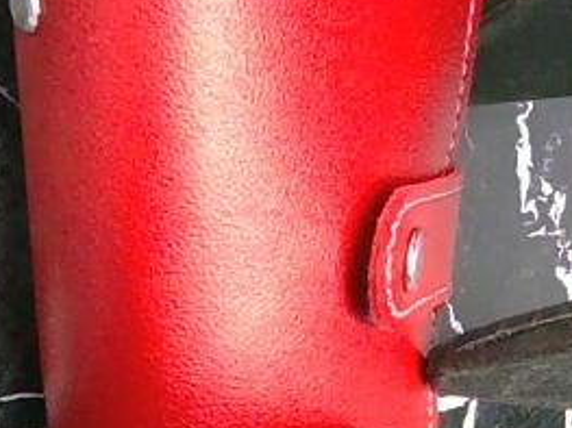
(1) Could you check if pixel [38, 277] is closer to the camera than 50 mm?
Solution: No.
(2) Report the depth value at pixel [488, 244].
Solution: About 230 mm.
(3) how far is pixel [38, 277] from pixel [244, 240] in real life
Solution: About 30 mm.
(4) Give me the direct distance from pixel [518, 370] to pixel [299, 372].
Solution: About 38 mm.
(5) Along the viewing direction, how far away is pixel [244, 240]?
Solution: About 121 mm.
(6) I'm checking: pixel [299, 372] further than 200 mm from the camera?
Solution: No.
